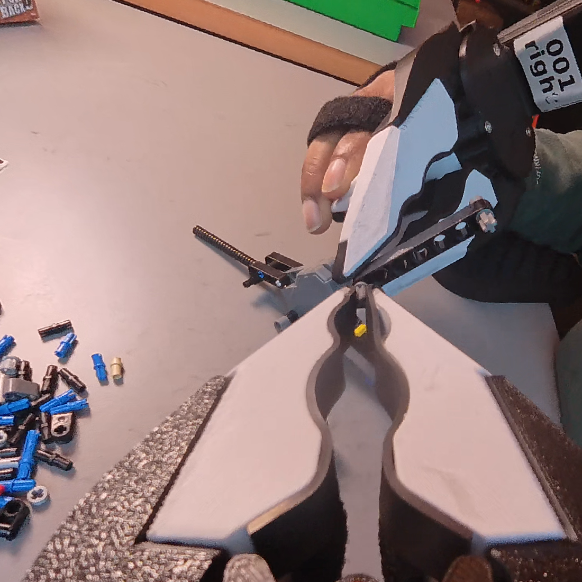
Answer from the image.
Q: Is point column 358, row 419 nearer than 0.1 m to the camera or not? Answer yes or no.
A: no
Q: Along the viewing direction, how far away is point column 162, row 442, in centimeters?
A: 8.3 cm
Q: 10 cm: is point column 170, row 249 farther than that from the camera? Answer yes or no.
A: yes
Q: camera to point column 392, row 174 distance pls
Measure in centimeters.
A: 16.4 cm
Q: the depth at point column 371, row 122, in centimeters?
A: 19.4 cm
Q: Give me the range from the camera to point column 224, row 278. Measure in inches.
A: 12.7 in
